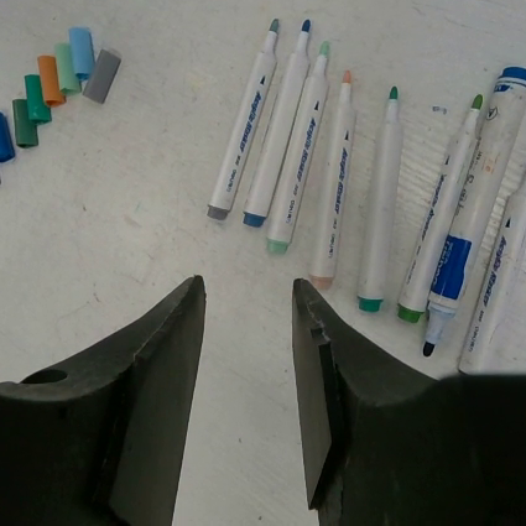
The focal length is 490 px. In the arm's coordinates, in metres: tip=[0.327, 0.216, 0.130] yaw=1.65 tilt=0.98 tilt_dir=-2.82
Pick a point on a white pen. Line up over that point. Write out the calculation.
White pen: at (251, 104)
Going straight down, the gripper lands at: (324, 278)
Offset right in the image ≈ -0.039 m
Offset up in the image ≈ 0.092 m
Image right, in the arm's axes = (cos(yaw), sin(yaw)) = (cos(1.65), sin(1.65)) = (-0.079, 0.997)
Image up, in the arm's axes = (-sin(yaw), cos(yaw)) = (-0.997, -0.079)
Move = offset right × image right + offset up × image up = -0.039 × (-0.079, 0.997) + 0.092 × (-0.997, -0.079) = (-0.089, -0.046) m
Target = tip + move = (0.327, 0.216) + (-0.089, -0.046) = (0.238, 0.170) m
Length of the move = √((-0.089)² + (-0.046)²) = 0.100 m
Lined up to begin with (within 0.02 m)? 0.100 ≥ 0.02, so no
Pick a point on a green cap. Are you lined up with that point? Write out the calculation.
Green cap: at (370, 306)
Going straight down, the gripper lands at: (324, 278)
Offset right in the image ≈ 0.023 m
Offset up in the image ≈ -0.013 m
Image right, in the arm's axes = (cos(yaw), sin(yaw)) = (cos(1.65), sin(1.65)) = (-0.079, 0.997)
Image up, in the arm's axes = (-sin(yaw), cos(yaw)) = (-0.997, -0.079)
Move = offset right × image right + offset up × image up = 0.023 × (-0.079, 0.997) + (-0.013) × (-0.997, -0.079) = (0.011, 0.024) m
Target = tip + move = (0.327, 0.216) + (0.011, 0.024) = (0.338, 0.240) m
Length of the move = √(0.011² + 0.024²) = 0.026 m
Lined up (within 0.02 m)? 0.026 ≥ 0.02, so no
